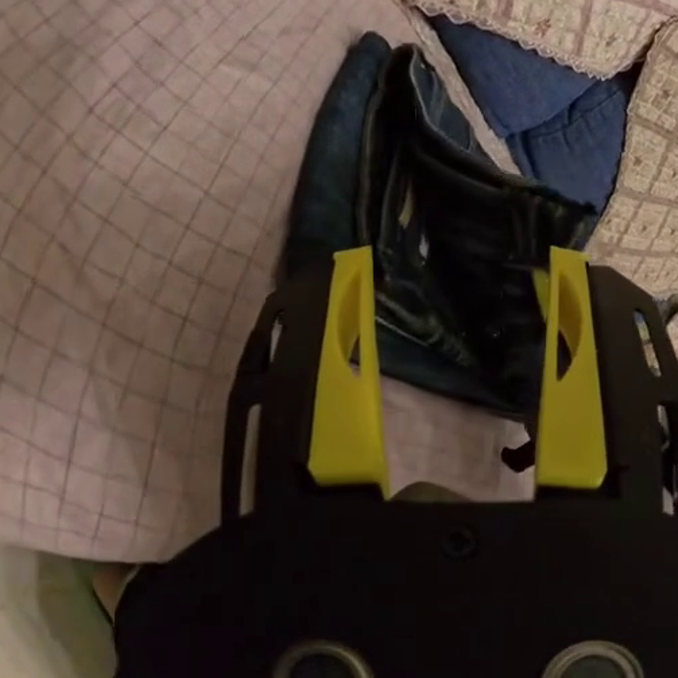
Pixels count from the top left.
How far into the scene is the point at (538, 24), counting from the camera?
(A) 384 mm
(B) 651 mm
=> B
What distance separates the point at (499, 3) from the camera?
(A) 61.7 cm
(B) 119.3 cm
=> A
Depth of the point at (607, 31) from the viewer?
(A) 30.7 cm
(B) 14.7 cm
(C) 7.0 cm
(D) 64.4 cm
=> D
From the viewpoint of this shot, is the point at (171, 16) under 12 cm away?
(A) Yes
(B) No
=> B
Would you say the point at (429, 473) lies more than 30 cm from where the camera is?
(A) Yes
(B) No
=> A
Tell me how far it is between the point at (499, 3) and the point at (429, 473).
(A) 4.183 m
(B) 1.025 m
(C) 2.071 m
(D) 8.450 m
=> B
